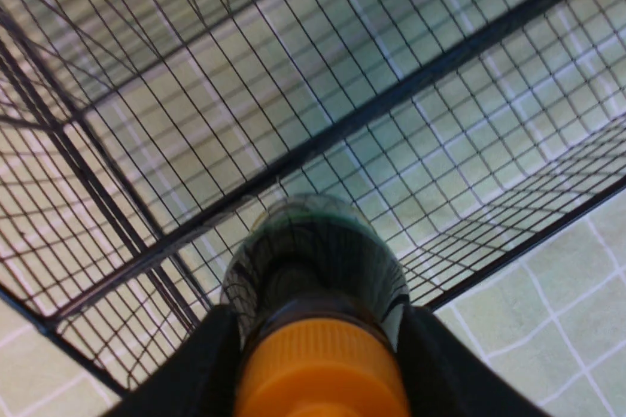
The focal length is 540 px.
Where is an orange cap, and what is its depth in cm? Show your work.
Position in the image: (321, 373)
Edges: (245, 369), (398, 369)
Size in pixels = 398 - 245 = 153 px
Actual size: about 2.4 cm
Distance = focal length * actual size / size in pixels = 540 * 2.4 / 153 = 8.5 cm
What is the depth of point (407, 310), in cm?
11.1
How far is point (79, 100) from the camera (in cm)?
29.0
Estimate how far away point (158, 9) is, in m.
0.29
